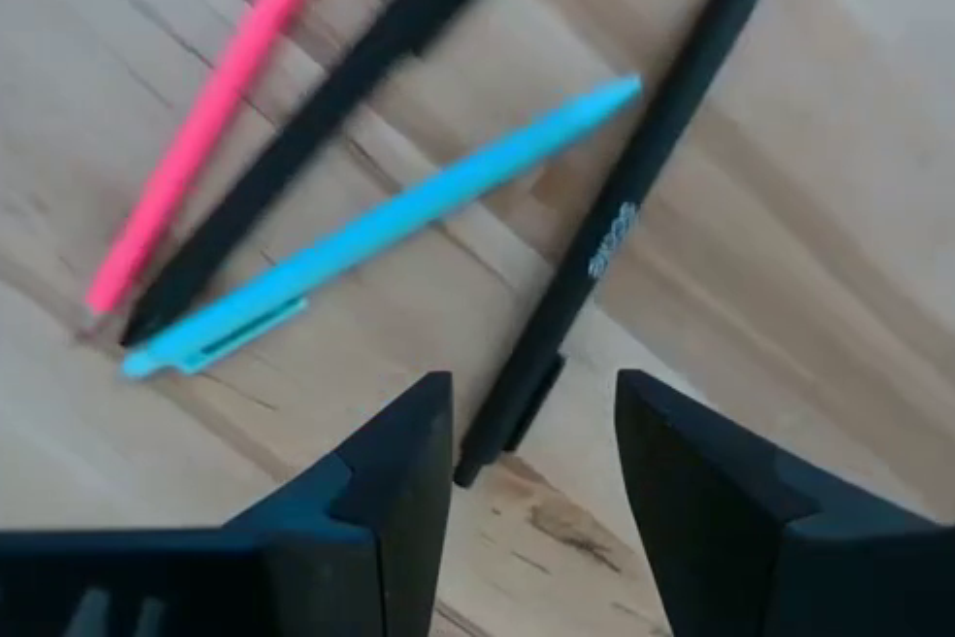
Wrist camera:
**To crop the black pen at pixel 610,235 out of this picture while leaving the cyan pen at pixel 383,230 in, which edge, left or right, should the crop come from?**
right

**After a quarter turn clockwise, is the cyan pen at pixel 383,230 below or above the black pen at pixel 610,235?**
above

